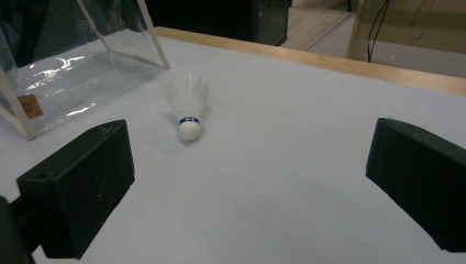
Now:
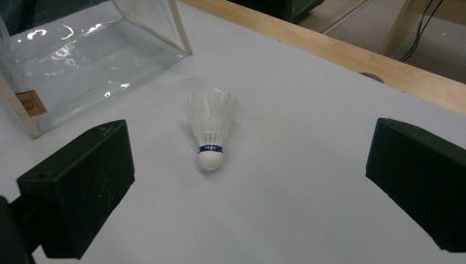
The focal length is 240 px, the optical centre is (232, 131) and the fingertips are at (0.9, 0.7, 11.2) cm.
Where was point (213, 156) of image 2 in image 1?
[191, 126]
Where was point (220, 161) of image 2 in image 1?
[197, 130]
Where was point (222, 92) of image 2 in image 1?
[193, 77]
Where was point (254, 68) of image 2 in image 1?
[222, 72]
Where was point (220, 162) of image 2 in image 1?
[197, 131]
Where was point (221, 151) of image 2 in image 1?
[197, 122]
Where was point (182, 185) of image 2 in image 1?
[167, 154]
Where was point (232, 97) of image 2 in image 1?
[203, 81]
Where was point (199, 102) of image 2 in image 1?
[175, 86]
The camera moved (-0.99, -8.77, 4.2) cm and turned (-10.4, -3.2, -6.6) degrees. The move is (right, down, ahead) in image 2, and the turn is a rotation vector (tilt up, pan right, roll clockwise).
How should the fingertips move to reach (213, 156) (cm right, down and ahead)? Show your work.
Same point in image 1: (191, 126)
Lens distortion: small
With the camera's turn undone = (191, 126) rotated by (10.4, 3.2, 6.6) degrees = (207, 78)
Parallax in y = 78 - 156 = -78 px
Pixels from centre = 78 - 131 = -53 px
Depth = (focal length * move down - pixels from centre * move ahead) / parallax = (240 * (-8.77) - (-53) * 4.2) / (-78) = (-2104.8 - (-222.6)) / (-78) = -1882.2 / (-78) = 24.1 cm
Right of the camera = (x - centre x) * depth / focal length = (213 - 232) * 24.1 / 240 = -1.9 cm
Down from the camera = (y - centre y) * depth / focal length = (156 - 131) * 24.1 / 240 = 2.5 cm
From the fingertips = (right, down, depth) - fingertips = (-1.9, 2.5, 24.1) - (0.9, 0.7, 11.2) = (-2.8, 1.8, 12.9) cm
Between the fingers? no
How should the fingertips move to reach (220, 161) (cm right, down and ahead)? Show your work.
Same point in image 1: (197, 130)
Lens distortion: small
With the camera's turn undone = (197, 130) rotated by (10.4, 3.2, 6.6) degrees = (213, 83)
Parallax in y = 83 - 161 = -78 px
Pixels from centre = 83 - 131 = -48 px
Depth = (focal length * move down - pixels from centre * move ahead) / parallax = (240 * (-8.77) - (-48) * 4.2) / (-78) = (-2104.8 - (-201.6)) / (-78) = -1903.2 / (-78) = 24.4 cm
Right of the camera = (x - centre x) * depth / focal length = (220 - 232) * 24.4 / 240 = -1.2 cm
Down from the camera = (y - centre y) * depth / focal length = (161 - 131) * 24.4 / 240 = 3.0 cm
From the fingertips = (right, down, depth) - fingertips = (-1.2, 3.0, 24.4) - (0.9, 0.7, 11.2) = (-2.1, 2.3, 13.2) cm
Between the fingers? no
